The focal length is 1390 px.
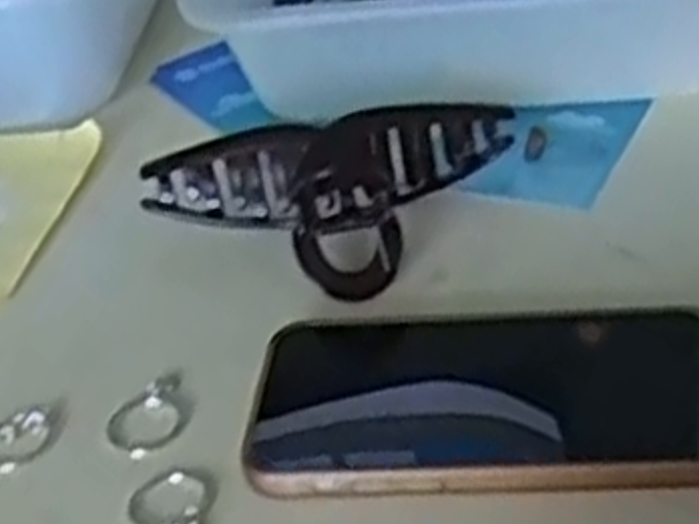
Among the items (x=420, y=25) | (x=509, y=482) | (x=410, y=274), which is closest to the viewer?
(x=509, y=482)

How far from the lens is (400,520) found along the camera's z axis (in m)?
0.400

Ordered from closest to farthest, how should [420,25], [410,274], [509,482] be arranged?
1. [509,482]
2. [410,274]
3. [420,25]

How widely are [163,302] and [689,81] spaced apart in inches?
9.47

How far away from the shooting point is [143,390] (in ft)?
1.542

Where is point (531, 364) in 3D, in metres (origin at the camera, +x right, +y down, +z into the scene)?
(0.059, 0.033, 0.449)

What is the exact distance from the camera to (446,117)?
1.782ft

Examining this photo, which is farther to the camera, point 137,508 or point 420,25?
point 420,25

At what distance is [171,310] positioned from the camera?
20.31 inches

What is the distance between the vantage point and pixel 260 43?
1.945ft

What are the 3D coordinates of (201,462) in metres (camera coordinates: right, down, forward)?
(-0.045, 0.062, 0.439)

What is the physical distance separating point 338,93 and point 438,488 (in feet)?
0.813

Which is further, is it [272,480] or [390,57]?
[390,57]

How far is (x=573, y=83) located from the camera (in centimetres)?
59.2

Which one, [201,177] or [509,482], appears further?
[201,177]

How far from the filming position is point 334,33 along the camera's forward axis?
575mm

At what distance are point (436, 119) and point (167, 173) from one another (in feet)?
0.353

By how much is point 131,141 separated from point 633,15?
0.222 meters

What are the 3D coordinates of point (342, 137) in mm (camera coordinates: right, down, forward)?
(-3, -48, 535)

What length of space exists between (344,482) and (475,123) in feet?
0.614

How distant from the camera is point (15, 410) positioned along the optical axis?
1.552 ft

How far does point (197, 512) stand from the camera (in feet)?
1.373

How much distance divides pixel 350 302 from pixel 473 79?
5.60 inches
